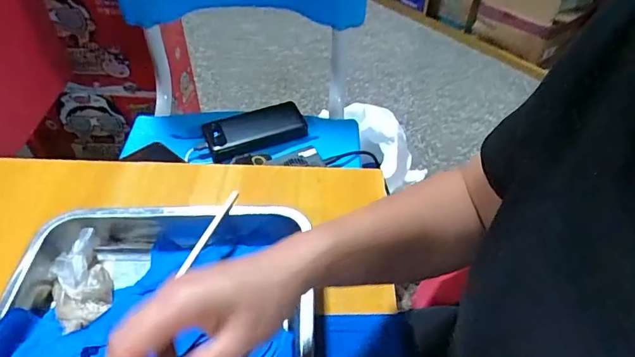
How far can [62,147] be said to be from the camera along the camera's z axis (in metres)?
1.25

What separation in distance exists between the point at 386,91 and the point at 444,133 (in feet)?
1.41

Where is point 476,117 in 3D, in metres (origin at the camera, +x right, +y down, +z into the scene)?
(0.697, -0.267, 1.977)

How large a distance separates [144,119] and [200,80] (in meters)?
1.29

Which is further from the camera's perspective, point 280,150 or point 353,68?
point 353,68

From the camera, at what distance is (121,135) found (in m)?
1.23

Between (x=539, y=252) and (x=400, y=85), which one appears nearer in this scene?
(x=539, y=252)

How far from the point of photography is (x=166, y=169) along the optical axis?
55.5 cm

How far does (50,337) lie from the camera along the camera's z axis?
387mm

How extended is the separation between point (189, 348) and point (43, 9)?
42.97 inches

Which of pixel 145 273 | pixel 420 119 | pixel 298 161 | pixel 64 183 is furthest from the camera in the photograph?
pixel 420 119

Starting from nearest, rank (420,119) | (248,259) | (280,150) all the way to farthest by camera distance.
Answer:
(248,259)
(280,150)
(420,119)

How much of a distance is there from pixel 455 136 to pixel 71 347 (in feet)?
5.34

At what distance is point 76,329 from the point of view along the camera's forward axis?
1.280 ft

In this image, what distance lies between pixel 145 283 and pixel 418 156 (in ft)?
4.18

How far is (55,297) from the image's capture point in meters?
0.42

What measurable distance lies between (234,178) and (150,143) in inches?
9.97

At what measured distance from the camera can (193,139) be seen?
0.75 meters

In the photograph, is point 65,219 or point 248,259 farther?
point 65,219

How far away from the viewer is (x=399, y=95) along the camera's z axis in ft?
6.77

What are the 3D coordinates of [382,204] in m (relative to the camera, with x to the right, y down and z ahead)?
(0.053, 0.021, 0.371)

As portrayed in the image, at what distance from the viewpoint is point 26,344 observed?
38.0 cm

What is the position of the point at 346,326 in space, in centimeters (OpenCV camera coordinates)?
(2.7, 13.4, 40.8)
